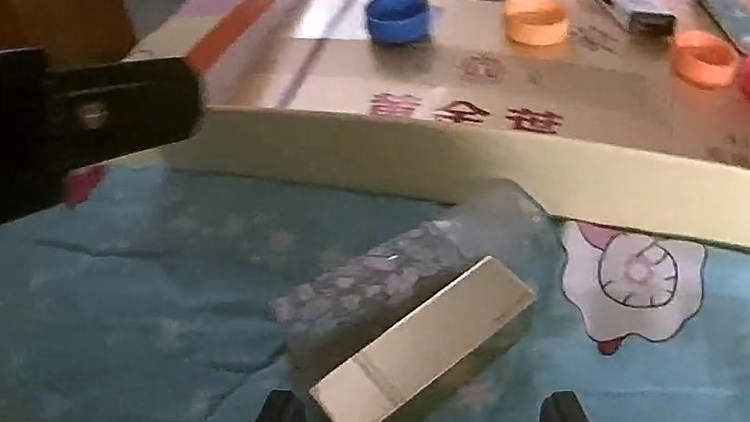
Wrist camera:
Hey, can you tell me whether the small box seen at (474, 310) is closer to the camera or farther from it than the blue cap seen at (399, 20)?
A. farther B. closer
B

Considering only the image's vertical axis, to reach the blue cap seen at (399, 20), which way does the small box seen at (474, 310) need to move?
A. up B. down
A

